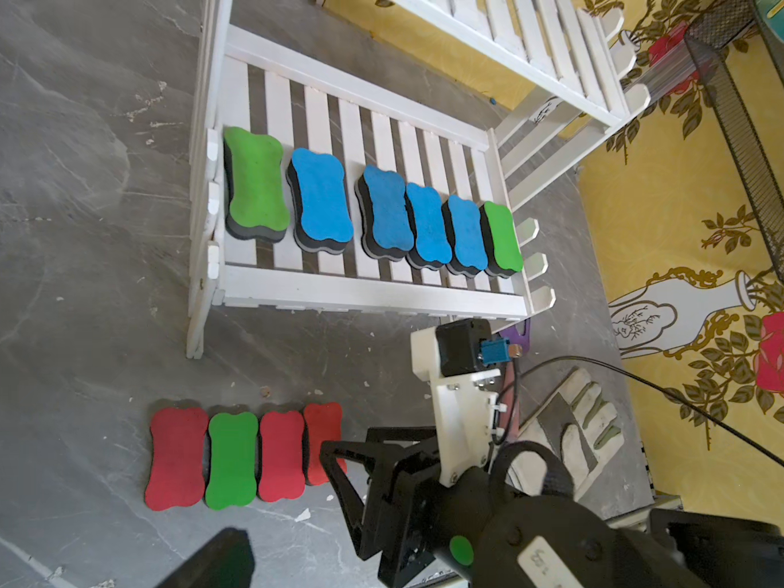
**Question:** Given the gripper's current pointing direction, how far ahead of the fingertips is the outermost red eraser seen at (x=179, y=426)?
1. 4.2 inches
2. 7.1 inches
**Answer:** 2.

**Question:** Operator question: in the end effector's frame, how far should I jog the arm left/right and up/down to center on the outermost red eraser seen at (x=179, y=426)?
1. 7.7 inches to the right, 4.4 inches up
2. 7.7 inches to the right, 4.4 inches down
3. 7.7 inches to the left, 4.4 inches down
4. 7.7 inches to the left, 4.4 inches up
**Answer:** 3.

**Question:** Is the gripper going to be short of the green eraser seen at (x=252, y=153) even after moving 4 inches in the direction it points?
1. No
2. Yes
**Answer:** 2.

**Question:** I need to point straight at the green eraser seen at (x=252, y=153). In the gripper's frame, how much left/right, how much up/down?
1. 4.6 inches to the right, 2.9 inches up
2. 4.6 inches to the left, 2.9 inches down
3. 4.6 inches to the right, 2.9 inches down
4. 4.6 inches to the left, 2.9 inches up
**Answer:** 4.

